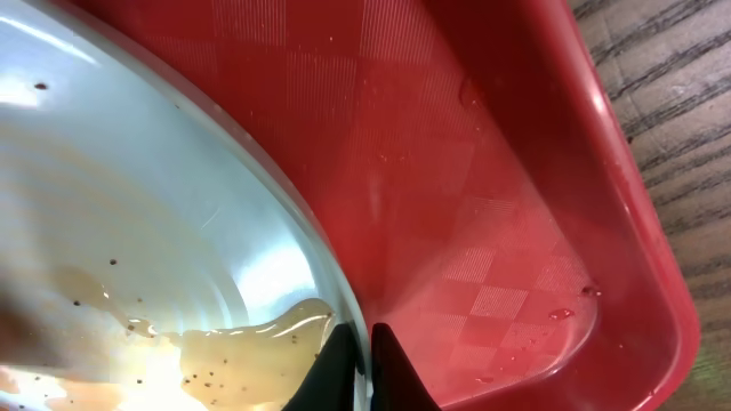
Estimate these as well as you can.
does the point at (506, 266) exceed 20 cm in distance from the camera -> Nope.
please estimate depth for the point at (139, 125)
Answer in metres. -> 0.072 m.
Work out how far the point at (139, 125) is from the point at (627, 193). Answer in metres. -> 0.097 m.
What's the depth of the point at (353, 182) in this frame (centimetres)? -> 8.0 cm.
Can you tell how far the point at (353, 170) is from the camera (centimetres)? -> 7.8 cm.
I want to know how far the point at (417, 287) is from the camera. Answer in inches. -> 3.8 in.
